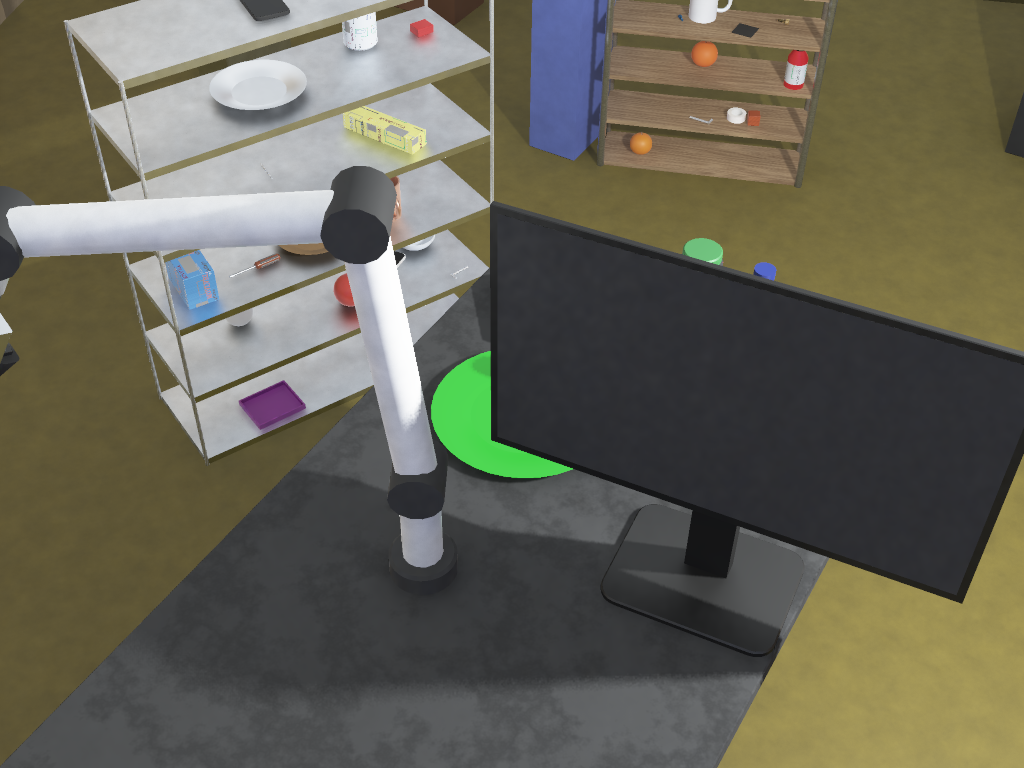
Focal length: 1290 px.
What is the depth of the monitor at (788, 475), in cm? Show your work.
True size ≈ 57.4 cm
Edge pixels: (491, 391), (990, 533)
Size in pixels = √((990 - 491)² + (533 - 391)²) = 519 px
Distance from the camera = focal length × true size / size in pixels = 1290 × 57.4 / 519 = 142.7 cm
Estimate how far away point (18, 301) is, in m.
3.252
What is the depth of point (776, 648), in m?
1.524
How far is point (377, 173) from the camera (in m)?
1.234
